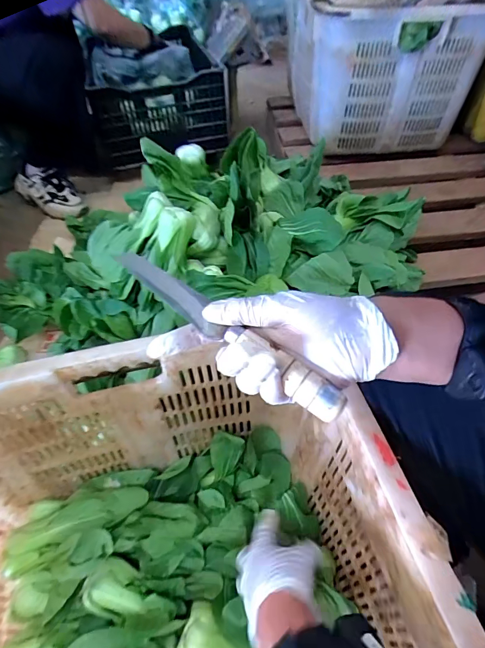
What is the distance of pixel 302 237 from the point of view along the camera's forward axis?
597 millimetres

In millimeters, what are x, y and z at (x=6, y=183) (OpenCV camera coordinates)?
(-710, -422, 1134)

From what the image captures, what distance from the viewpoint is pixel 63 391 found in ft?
1.350

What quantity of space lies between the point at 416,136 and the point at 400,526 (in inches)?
43.93

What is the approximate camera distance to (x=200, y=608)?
46.1 centimetres

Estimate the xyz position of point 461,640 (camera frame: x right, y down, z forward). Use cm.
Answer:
(14.5, 20.8, 24.9)

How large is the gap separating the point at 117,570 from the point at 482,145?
1332 mm

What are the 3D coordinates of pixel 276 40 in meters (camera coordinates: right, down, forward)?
(0.171, -1.430, 1.904)

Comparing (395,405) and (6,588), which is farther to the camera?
(6,588)

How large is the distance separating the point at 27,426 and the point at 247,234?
1.320ft

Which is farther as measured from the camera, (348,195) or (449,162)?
(449,162)

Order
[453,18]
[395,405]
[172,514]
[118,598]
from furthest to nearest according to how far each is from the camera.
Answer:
[453,18]
[172,514]
[118,598]
[395,405]

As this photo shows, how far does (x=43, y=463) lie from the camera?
49.5 centimetres

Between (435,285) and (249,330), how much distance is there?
2.191ft

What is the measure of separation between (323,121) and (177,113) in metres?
0.406

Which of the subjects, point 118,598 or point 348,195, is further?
point 348,195

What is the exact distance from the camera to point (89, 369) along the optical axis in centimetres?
40.3

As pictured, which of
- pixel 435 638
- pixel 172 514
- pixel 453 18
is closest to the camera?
pixel 435 638

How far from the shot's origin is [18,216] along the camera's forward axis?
1.133 meters

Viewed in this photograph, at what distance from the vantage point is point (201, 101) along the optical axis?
1032 mm

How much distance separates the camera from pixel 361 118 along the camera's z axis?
3.359ft

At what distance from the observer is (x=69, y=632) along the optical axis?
1.447ft

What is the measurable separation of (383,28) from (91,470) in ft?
3.482
